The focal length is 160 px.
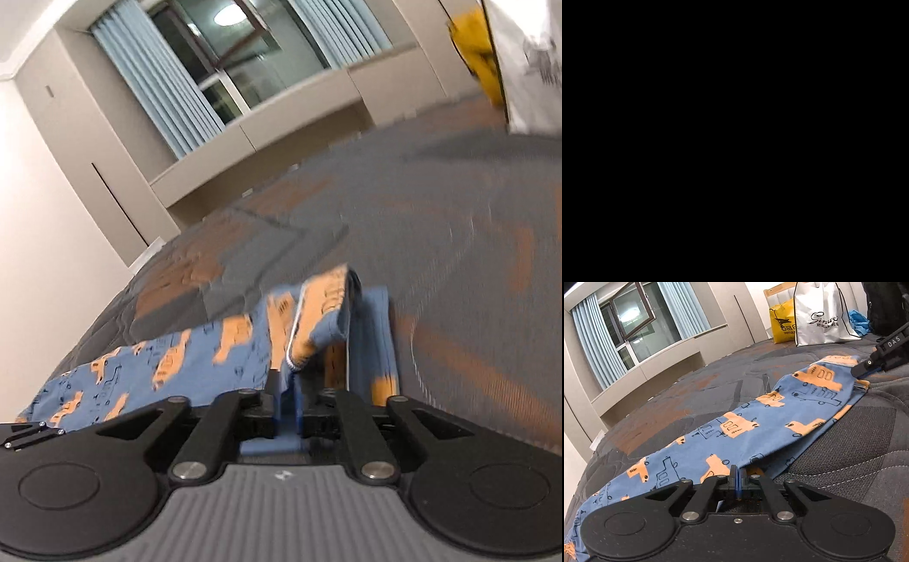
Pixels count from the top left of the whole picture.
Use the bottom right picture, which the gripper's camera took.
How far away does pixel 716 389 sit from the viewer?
541 millimetres

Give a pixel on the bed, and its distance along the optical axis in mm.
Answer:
(855, 454), 141 mm

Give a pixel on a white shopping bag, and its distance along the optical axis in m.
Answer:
[822,314], 0.495 m

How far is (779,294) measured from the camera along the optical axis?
45.15 inches

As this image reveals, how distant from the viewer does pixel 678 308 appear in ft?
5.420

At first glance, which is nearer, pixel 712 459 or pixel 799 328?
pixel 712 459

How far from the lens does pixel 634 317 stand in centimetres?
157.3

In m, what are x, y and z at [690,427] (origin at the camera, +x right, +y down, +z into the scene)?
(-0.113, -0.009, 0.368)

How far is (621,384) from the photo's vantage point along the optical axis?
1.307m

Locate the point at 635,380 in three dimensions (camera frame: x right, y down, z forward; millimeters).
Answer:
(-1080, -530, 1380)

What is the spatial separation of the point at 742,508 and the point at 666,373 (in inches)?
82.86

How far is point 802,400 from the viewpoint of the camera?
253mm

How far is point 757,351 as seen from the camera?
3.118 feet

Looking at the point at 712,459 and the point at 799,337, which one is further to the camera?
the point at 799,337

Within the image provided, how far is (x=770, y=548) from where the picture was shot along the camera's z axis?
0.046m

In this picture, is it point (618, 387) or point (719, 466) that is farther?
point (618, 387)

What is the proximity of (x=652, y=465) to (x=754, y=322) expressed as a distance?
7.261 ft

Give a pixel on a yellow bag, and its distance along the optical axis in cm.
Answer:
(781,323), 77.0 cm

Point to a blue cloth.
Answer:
(858, 321)

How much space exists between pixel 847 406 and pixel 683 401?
56.0cm

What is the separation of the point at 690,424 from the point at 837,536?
0.376m
